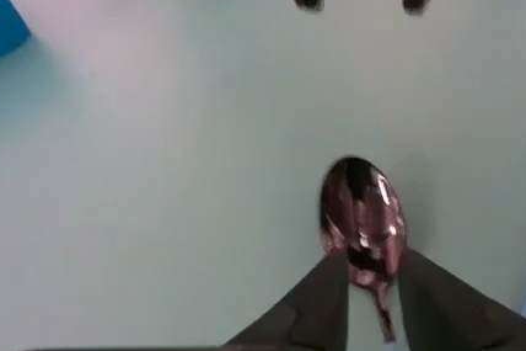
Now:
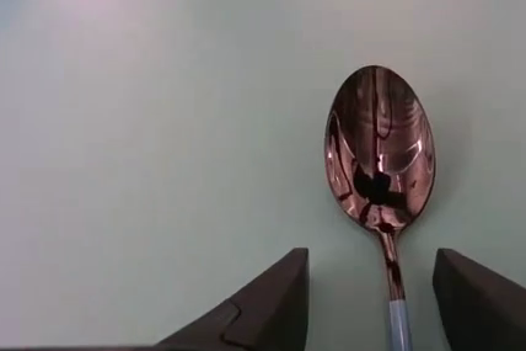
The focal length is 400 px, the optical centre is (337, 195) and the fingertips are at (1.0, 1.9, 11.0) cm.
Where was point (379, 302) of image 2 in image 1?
[377, 345]
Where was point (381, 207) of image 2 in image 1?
[365, 272]
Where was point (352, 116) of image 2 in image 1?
[337, 204]
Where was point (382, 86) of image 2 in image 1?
[360, 176]
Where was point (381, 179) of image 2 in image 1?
[365, 251]
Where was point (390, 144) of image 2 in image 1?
[369, 223]
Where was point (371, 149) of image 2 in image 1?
[354, 229]
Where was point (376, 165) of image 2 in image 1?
[359, 241]
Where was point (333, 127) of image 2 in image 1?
[323, 215]
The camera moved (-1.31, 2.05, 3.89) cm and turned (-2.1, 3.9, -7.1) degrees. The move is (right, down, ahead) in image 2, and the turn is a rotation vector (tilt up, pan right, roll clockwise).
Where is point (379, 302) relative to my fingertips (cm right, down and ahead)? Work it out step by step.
Match in image 1: (377, 345)
Lens distortion: small
With the camera's turn undone = (377, 345) rotated by (2.1, -3.9, 7.1) degrees = (332, 330)
Disparity in x = 332 − 379 = -47 px
Pixels from centre = 332 − 337 = -5 px
Depth = (focal length × move right − pixels from centre × move ahead) ÷ disparity = (400 × (-1.31) − (-5) × 3.89) ÷ (-47) = (-524 − (-19.45)) ÷ (-47) = -504.55 ÷ (-47) = 10.7 cm
Right of the camera = (x − centre x) × depth ÷ focal length = (379 − 337) × 10.7 ÷ 400 = 1.1 cm
Down from the camera = (y − centre y) × depth ÷ focal length = (302 − 195) × 10.7 ÷ 400 = 2.9 cm
From the fingertips = (right, down, depth) − fingertips = (1.1, 2.9, 10.7) − (1.0, 1.9, 11.0) = (0.1, 1.0, -0.3) cm
If I closed now, would that point be between the fingertips? yes
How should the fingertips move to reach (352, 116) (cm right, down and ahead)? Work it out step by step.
Match in image 1: (337, 204)
Lens distortion: small
With the camera's turn undone = (337, 204) rotated by (2.1, -3.9, 7.1) degrees = (310, 188)
Disparity in y = 188 − 116 = 72 px
Pixels from centre = 188 − 195 = -7 px
Depth = (focal length × move down − pixels from centre × move ahead) ÷ disparity = (400 × 2.05 − (-7) × 3.89) ÷ 72 = (820 − (-27.23)) ÷ 72 = 847.23 ÷ 72 = 11.8 cm
Right of the camera = (x − centre x) × depth ÷ focal length = (352 − 337) × 11.8 ÷ 400 = 0.4 cm
Down from the camera = (y − centre y) × depth ÷ focal length = (116 − 195) × 11.8 ÷ 400 = -2.3 cm
From the fingertips = (right, down, depth) − fingertips = (0.4, -2.3, 11.8) − (1.0, 1.9, 11.0) = (-0.6, -4.2, 0.8) cm
If I closed now, would that point be between the fingertips? no
